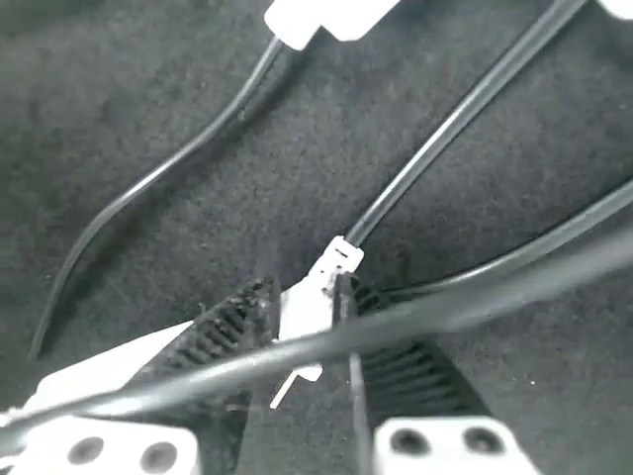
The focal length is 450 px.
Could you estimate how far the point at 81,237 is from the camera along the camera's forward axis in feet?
0.429

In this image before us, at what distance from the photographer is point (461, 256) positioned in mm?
129

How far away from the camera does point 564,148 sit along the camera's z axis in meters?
0.115

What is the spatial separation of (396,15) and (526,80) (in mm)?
35

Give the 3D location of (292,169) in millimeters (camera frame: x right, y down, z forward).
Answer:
(-5, -16, 119)

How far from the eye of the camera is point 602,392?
0.487 feet

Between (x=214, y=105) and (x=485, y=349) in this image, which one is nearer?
(x=214, y=105)

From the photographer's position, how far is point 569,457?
0.534 ft

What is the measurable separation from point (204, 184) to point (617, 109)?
0.106 meters

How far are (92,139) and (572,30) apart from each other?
0.119 metres

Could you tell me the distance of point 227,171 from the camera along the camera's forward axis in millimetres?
120

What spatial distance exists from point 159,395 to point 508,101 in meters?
0.102

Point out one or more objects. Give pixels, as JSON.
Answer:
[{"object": "plug", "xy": [306, 313]}]

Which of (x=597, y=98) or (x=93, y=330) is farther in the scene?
(x=93, y=330)

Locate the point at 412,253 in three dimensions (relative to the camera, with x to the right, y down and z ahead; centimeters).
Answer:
(2.9, 0.7, 12.9)

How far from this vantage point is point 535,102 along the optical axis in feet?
0.360

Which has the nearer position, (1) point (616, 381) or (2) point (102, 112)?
(2) point (102, 112)

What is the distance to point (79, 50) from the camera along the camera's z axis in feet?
0.355
